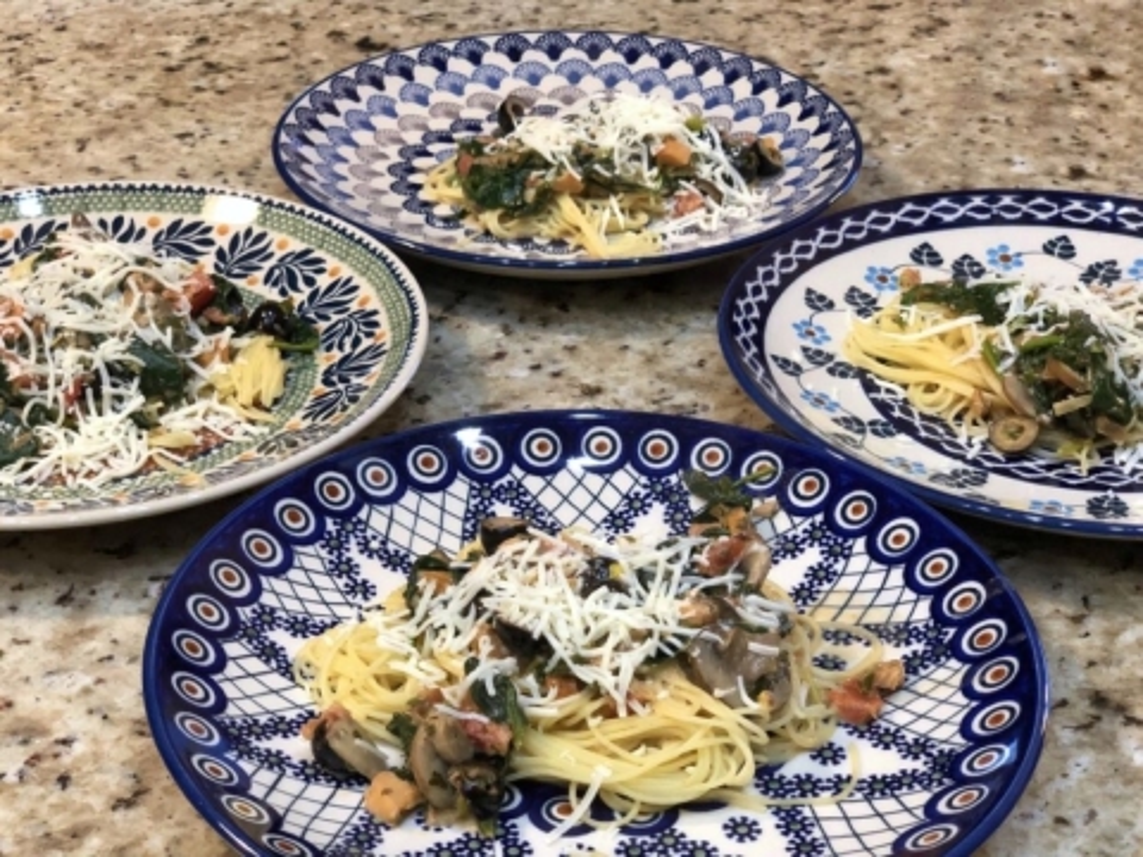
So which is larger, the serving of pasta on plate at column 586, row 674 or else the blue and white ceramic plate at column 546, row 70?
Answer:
the blue and white ceramic plate
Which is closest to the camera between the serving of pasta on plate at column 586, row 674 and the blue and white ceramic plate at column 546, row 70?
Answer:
the serving of pasta on plate
